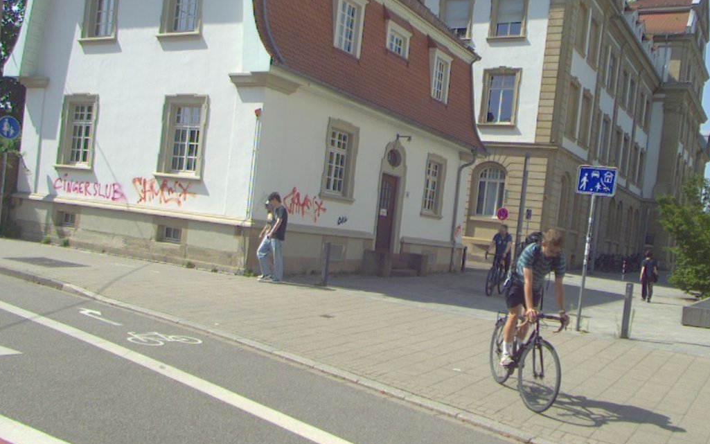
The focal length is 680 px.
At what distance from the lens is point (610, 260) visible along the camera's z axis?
141 feet

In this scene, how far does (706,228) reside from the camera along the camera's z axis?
927 inches

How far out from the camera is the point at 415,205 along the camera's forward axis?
70.3 ft

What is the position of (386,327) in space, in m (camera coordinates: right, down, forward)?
(0.50, 1.56, 10.42)

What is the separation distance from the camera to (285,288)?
13800 millimetres

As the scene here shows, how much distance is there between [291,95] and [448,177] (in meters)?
8.76

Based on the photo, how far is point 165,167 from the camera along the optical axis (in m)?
16.8

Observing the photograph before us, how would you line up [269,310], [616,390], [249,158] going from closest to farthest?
[616,390] → [269,310] → [249,158]

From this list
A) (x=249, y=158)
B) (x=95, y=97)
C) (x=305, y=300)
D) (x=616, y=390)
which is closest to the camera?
(x=616, y=390)

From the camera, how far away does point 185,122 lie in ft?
55.8

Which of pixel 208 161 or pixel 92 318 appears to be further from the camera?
pixel 208 161

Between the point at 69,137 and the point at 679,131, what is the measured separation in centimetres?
4917

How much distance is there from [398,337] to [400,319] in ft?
4.82

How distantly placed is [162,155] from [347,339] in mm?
9193

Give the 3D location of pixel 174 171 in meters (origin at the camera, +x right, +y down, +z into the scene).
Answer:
(-4.33, -1.16, 16.77)

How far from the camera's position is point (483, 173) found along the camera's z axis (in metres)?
35.5

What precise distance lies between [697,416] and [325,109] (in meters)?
12.0

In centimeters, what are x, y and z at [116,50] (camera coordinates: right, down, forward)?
(-604, -420, 1790)

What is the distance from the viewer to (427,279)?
1986cm

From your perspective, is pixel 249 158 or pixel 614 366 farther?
pixel 249 158

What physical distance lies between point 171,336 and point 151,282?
4865 millimetres

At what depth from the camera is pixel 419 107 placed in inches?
827

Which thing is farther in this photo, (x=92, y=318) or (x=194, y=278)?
(x=194, y=278)
